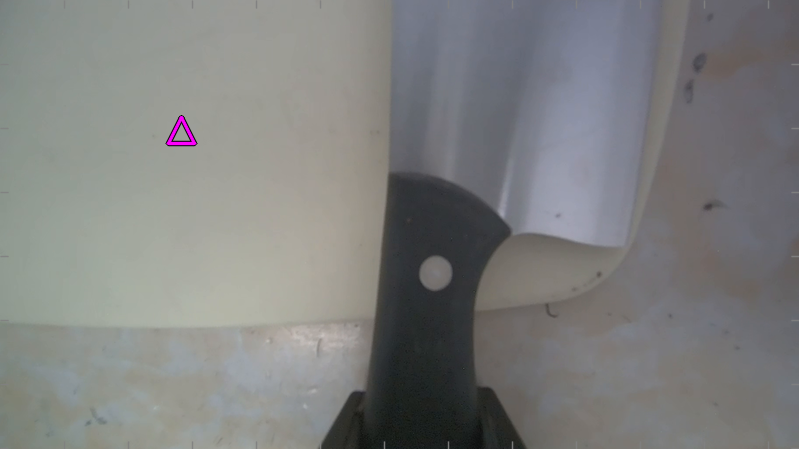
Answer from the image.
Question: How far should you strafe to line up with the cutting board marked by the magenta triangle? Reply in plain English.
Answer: I'd say 7.0 centimetres to the left.

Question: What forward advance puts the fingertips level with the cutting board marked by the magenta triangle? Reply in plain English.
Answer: The cutting board marked by the magenta triangle: 2.5 centimetres.

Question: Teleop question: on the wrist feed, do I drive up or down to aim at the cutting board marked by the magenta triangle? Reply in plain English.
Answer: Up, in its own frame.

